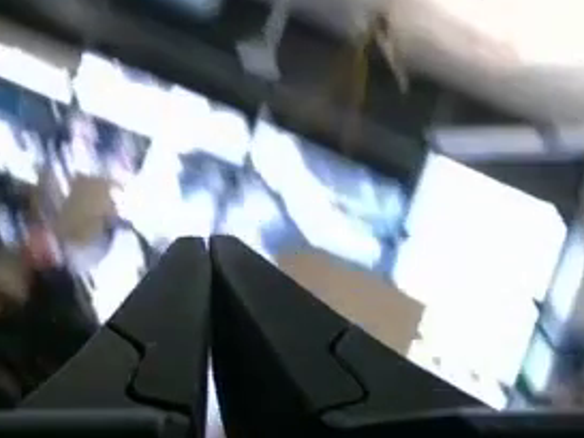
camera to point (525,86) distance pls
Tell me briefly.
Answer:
Somewhere near 4.17 meters.
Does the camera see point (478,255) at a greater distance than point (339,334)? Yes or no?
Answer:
yes
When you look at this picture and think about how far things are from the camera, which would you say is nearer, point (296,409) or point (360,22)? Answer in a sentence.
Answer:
Point (296,409) is in front.
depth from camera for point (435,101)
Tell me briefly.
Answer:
4.31 meters from the camera.
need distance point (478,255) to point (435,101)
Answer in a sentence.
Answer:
It comes to 0.94 meters.
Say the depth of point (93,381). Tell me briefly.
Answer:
Around 0.06 meters.
